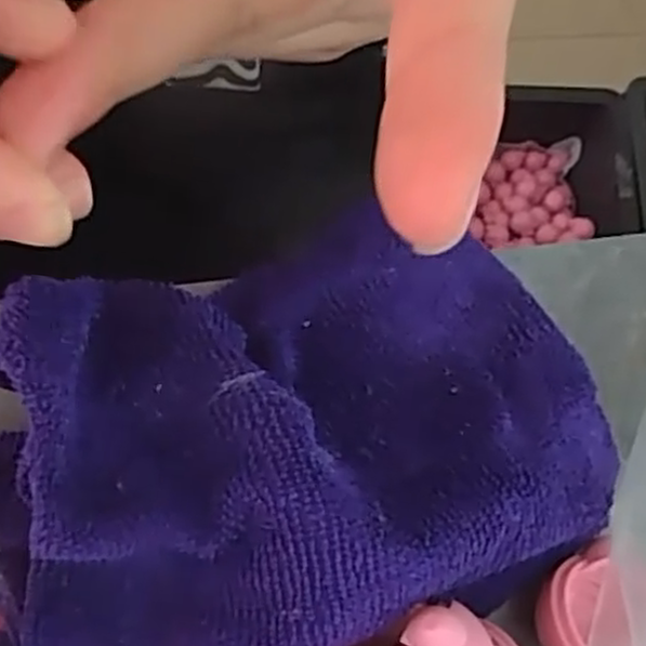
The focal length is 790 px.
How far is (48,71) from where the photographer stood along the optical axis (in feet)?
0.383

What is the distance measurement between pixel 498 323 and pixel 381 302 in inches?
1.10

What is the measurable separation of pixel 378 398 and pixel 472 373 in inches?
0.89

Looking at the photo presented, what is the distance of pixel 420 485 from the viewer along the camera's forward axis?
15.6 centimetres

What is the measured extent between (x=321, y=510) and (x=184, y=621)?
1.35 inches

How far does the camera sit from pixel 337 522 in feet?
0.449

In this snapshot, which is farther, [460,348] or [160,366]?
[460,348]

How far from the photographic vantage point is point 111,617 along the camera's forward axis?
0.444ft

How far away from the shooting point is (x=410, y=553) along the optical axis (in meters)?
0.142

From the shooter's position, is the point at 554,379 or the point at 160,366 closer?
the point at 160,366

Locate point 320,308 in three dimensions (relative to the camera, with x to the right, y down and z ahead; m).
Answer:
(-0.001, -0.002, 0.182)

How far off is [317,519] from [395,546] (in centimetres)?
1.7

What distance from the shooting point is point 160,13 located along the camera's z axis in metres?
0.127

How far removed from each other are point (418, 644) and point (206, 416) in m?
0.059

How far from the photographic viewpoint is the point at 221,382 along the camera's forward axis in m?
0.146

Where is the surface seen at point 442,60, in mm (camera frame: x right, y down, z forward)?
(14, -30, 105)

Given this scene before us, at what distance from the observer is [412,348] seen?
18.0 cm

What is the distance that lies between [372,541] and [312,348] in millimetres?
52

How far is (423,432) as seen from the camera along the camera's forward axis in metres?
0.165

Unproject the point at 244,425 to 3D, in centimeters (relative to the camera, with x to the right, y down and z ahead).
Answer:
(-1.4, 1.9, 14.1)
